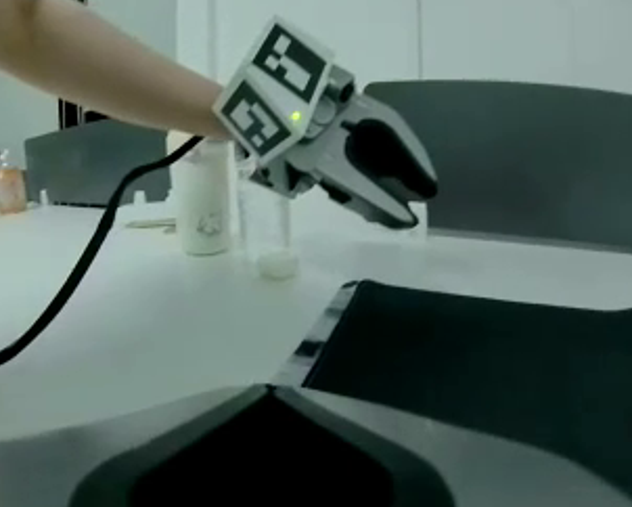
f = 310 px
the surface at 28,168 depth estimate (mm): 875
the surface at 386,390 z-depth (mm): 199
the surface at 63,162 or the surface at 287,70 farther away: surface at 63,162
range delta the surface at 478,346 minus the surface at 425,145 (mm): -246
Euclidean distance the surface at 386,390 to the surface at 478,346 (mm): 95
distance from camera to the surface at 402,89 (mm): 468
